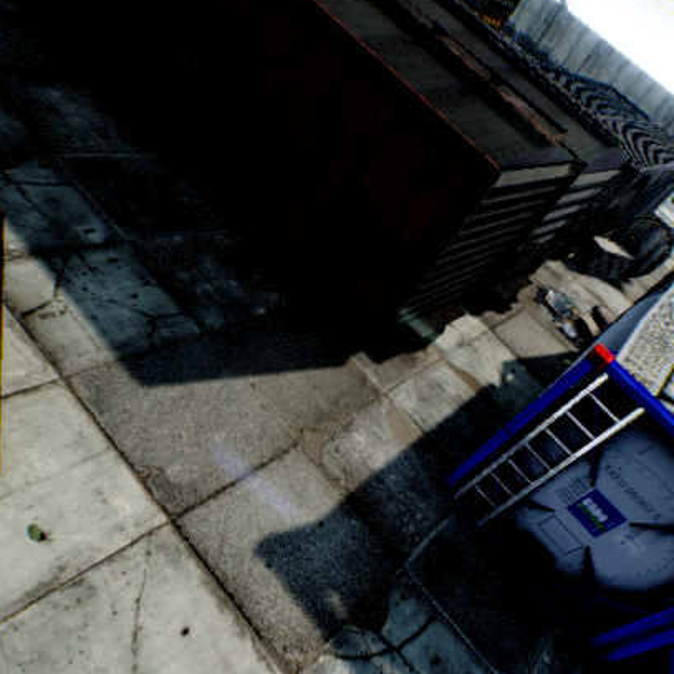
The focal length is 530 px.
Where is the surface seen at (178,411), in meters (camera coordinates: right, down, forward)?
(-1.91, 0.93, 6.39)

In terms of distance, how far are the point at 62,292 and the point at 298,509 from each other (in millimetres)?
4018

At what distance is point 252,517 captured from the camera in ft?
19.1

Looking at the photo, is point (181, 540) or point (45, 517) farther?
point (181, 540)

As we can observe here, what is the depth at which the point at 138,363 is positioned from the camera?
6.63 metres

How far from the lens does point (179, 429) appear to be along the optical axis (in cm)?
622

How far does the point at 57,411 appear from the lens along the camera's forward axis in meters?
5.73

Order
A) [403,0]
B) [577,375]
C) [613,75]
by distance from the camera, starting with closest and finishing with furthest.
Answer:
[577,375], [403,0], [613,75]

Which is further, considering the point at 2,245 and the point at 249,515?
the point at 249,515

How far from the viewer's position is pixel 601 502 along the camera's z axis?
595 centimetres

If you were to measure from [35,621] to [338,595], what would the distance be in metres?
2.91

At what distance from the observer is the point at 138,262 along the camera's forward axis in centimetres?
786

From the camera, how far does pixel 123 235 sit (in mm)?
8110

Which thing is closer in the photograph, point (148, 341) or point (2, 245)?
point (2, 245)

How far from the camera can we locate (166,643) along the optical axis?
4.58m

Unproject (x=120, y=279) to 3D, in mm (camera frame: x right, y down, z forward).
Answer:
(-2946, -739, 7481)

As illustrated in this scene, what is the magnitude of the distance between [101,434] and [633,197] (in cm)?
1760

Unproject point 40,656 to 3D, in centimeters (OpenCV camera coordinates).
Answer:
(-243, 263, 414)

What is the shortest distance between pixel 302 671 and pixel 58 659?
2175mm

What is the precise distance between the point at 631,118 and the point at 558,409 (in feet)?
63.1

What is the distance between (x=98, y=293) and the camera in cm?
713

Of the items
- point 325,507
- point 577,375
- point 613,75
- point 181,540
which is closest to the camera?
point 181,540

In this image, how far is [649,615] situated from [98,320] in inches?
302
